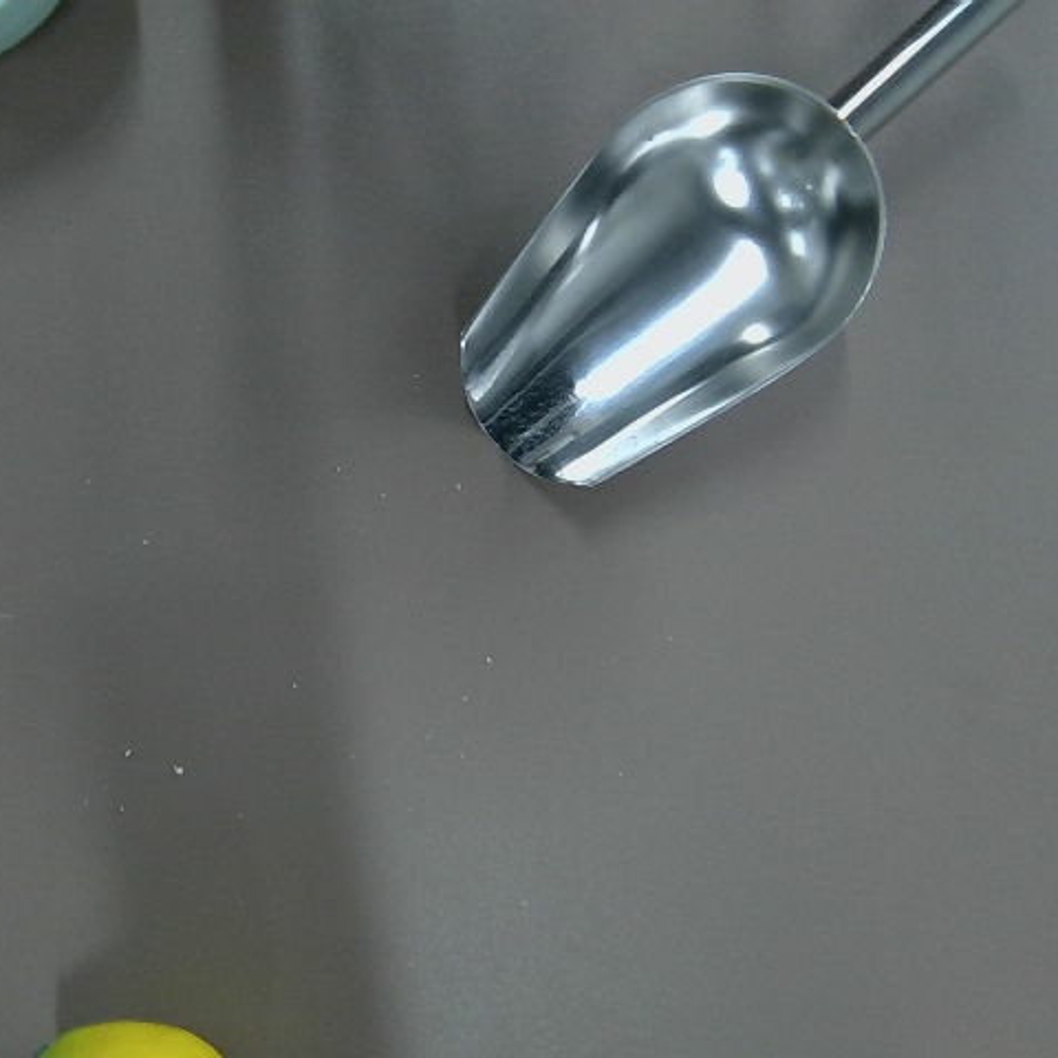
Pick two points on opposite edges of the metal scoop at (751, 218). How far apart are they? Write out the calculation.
Real size ~ 9.4 cm
Opposite edges: (632, 116), (855, 307)
Size in pixels = sqrt((855 - 632)**2 + (307 - 116)**2) = 294 px
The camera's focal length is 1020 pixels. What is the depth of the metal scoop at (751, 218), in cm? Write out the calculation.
Distance = focal length * real size / size in pixels = 1020 * 9.4 / 294 = 32.6 cm
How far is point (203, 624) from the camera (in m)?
0.366
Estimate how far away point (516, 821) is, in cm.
36.1
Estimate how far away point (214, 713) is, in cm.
36.6
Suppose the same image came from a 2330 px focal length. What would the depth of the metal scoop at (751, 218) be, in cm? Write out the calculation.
Distance = focal length * real size / size in pixels = 2330 * 9.4 / 294 = 74.5 cm
